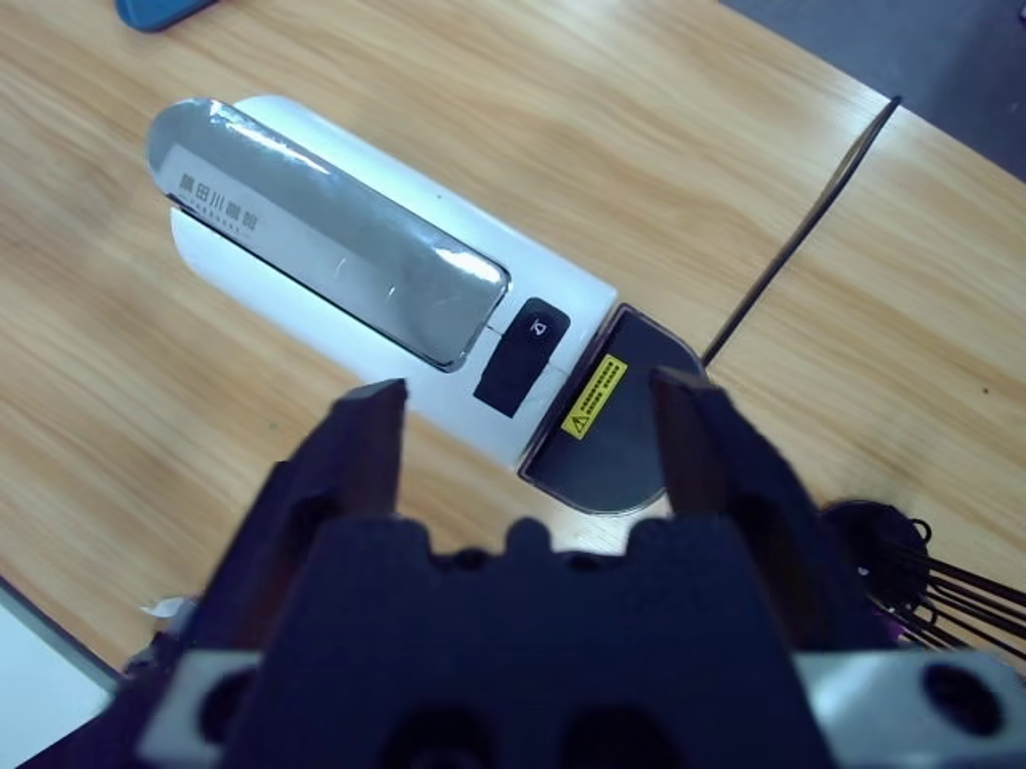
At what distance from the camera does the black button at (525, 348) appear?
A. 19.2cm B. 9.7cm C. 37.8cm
A.
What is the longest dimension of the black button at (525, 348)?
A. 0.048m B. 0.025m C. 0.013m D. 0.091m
A.
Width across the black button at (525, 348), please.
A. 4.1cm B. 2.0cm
B.
